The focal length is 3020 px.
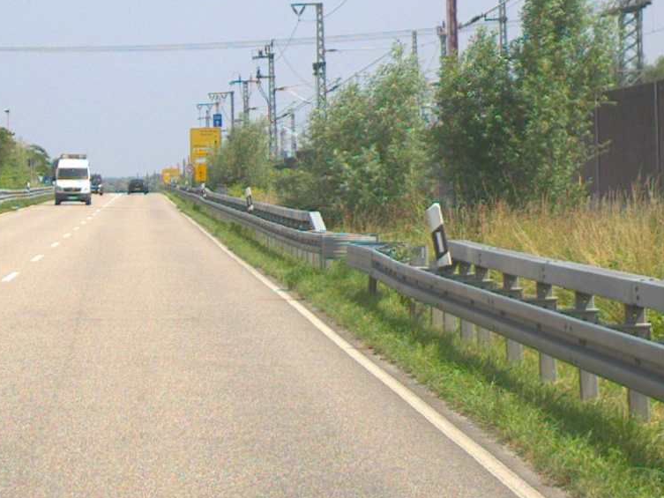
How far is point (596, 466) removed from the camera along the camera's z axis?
15.0 metres

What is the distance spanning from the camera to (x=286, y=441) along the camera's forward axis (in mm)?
17692

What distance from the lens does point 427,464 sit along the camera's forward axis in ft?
53.5

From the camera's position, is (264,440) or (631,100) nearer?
(264,440)

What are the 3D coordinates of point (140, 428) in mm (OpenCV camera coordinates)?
(-1164, 1091, 18392)

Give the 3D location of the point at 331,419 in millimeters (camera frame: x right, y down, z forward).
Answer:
(-5, 1078, 19299)

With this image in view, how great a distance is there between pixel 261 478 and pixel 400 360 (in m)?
9.61

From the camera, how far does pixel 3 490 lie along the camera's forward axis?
14739 millimetres

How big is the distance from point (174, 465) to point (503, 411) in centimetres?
357

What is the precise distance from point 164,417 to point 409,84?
56.7 meters

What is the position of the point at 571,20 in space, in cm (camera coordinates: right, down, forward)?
(414, -391, 5240)

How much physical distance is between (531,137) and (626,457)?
36545 mm

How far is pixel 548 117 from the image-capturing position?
171 ft

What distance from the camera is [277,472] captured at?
1582 cm

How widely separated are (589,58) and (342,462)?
35697 mm

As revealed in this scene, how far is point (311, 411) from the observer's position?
19632 mm

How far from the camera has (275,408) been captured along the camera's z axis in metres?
20.1

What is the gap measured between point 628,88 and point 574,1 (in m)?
2.31

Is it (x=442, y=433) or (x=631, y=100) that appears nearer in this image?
(x=442, y=433)

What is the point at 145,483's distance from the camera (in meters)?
15.1
